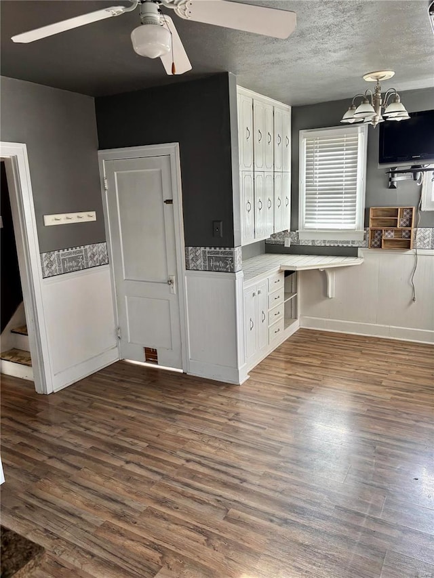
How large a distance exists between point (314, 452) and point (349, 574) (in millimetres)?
929

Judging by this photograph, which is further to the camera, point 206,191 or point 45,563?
point 206,191

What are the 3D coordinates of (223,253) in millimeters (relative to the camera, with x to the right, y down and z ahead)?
(56, -306, 3688)

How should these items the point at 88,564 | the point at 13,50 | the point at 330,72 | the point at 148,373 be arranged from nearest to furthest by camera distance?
the point at 88,564 → the point at 13,50 → the point at 330,72 → the point at 148,373

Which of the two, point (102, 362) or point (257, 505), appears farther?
point (102, 362)

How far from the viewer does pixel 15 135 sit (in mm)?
3375

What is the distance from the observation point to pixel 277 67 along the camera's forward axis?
3.24m

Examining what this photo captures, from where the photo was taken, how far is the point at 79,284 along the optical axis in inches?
159

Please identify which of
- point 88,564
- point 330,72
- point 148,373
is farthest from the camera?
point 148,373

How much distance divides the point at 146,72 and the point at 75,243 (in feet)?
5.37

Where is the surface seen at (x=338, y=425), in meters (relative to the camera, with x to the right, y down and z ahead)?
(0.89, 1.00, 3.12)

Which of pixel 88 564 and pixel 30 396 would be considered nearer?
pixel 88 564

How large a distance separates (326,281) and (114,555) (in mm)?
3794

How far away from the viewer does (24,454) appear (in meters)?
2.92

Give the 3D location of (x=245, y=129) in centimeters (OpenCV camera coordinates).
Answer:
(25, -144, 384)

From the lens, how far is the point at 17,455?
9.57 feet

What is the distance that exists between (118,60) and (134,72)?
300mm

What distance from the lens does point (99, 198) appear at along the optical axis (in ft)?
13.8

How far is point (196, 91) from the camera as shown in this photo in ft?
11.6

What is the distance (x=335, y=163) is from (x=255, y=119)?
127 cm

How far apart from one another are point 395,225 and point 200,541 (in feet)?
12.4

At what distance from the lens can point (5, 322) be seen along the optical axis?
4.57 metres

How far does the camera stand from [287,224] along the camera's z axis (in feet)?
16.7
